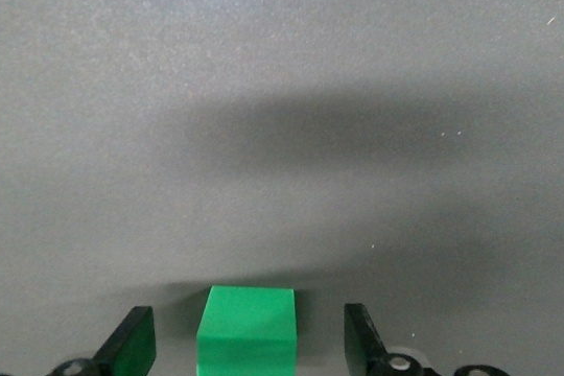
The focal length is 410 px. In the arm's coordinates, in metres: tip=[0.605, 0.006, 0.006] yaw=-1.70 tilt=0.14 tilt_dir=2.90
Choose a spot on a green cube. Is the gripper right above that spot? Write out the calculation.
Green cube: at (249, 366)
Where the gripper would land: (250, 338)
Offset right in the picture ≈ 0.001 m
Offset up in the picture ≈ 0.004 m
Picture right, in the arm's axes = (cos(yaw), sin(yaw)) = (cos(-1.70), sin(-1.70)) = (-0.129, -0.992)
Picture up, in the arm's axes = (-sin(yaw), cos(yaw)) = (0.992, -0.129)
Move = offset right × picture right + offset up × picture up = 0.001 × (-0.129, -0.992) + 0.004 × (0.992, -0.129) = (0.004, -0.002) m
Target = tip + move = (0.605, 0.006) + (0.004, -0.002) = (0.609, 0.004) m
Length of the move = √(0.004² + (-0.002)²) = 0.004 m
Lined up (within 0.02 m)? 0.004 < 0.02, so yes
